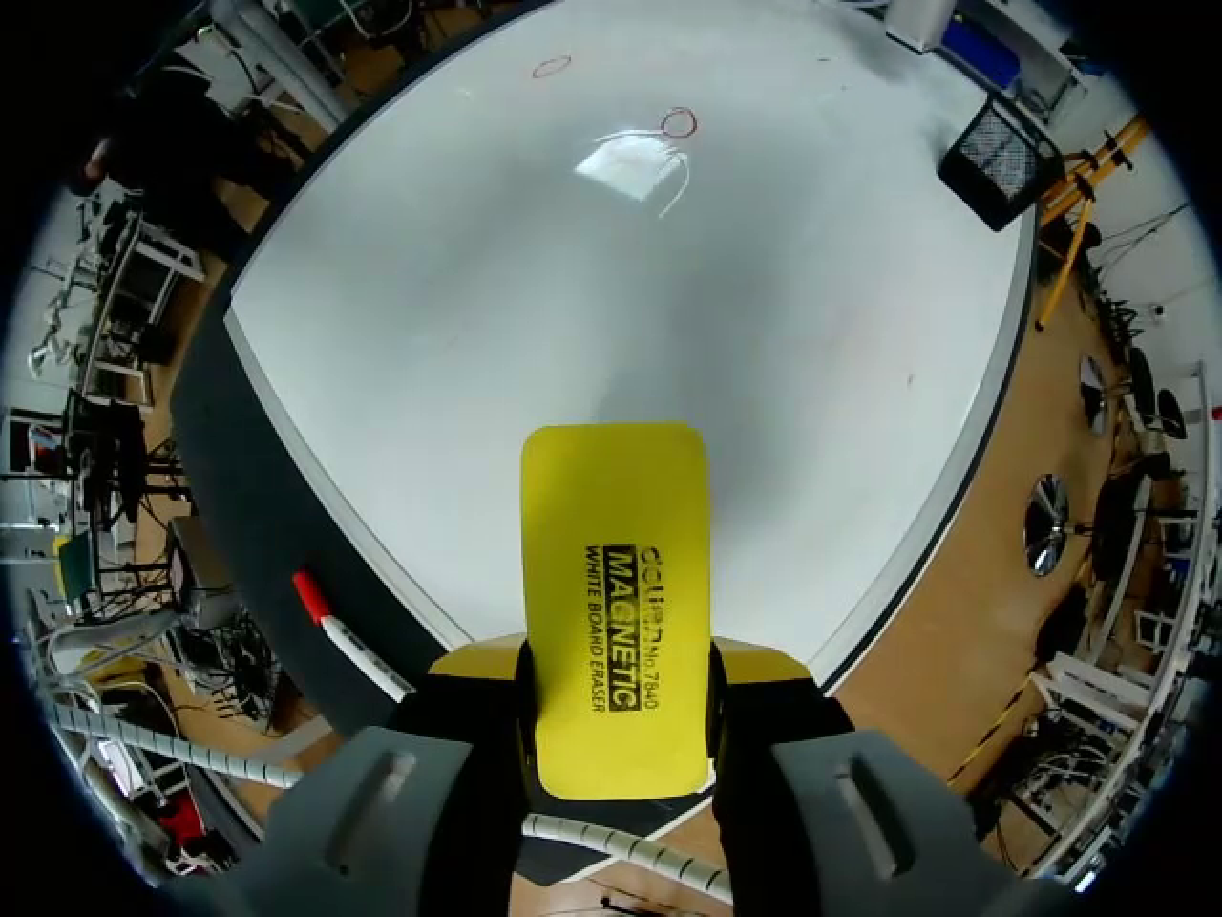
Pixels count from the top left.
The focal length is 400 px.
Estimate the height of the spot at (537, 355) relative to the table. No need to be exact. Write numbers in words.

zero centimetres

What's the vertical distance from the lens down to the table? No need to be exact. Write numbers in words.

nineteen centimetres

